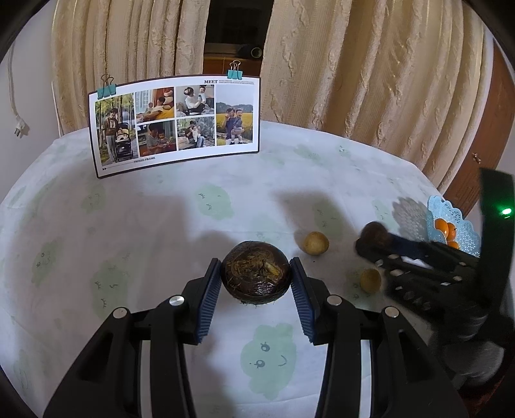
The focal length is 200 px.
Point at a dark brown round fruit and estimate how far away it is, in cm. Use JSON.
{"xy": [256, 276], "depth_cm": 10.3}
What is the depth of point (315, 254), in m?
0.203
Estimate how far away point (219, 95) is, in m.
0.278
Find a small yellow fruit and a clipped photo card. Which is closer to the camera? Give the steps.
Small yellow fruit: at (315, 243), depth: about 20.0 cm
Clipped photo card: at (170, 119), depth: about 26.4 cm
Depths: 20.0 < 26.4
Closer: small yellow fruit
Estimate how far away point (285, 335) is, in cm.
14.3
